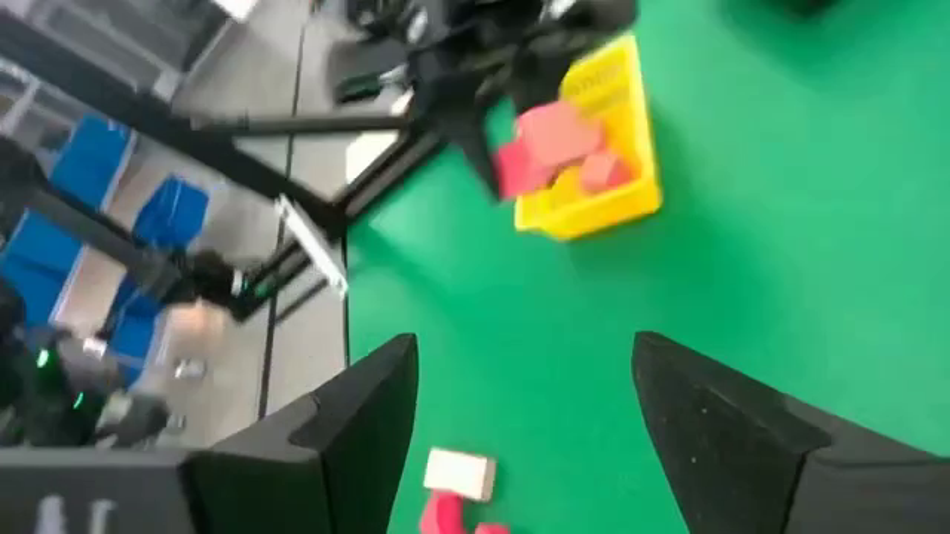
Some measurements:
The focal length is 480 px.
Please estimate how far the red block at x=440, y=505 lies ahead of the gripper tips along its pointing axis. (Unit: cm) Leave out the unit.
18.4

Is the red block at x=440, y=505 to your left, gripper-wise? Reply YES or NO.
YES

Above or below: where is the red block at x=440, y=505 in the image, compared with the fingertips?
below

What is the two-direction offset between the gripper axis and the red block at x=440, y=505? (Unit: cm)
4.0 to the left, 24.4 down

